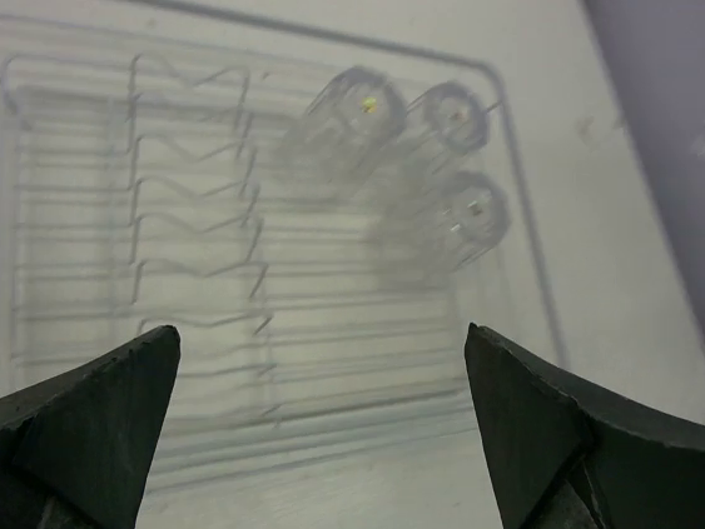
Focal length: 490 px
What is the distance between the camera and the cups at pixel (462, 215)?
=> 38.9 cm.
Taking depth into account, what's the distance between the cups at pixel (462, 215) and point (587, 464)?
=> 32.0 cm.
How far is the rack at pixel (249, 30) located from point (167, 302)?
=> 28.6 cm.
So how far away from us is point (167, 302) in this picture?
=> 38.0 cm.
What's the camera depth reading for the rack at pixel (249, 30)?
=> 48.7 cm.
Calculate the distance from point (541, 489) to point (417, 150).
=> 37.4 cm.
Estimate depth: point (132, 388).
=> 11.5 cm.
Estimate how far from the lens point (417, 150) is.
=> 43.9 cm.
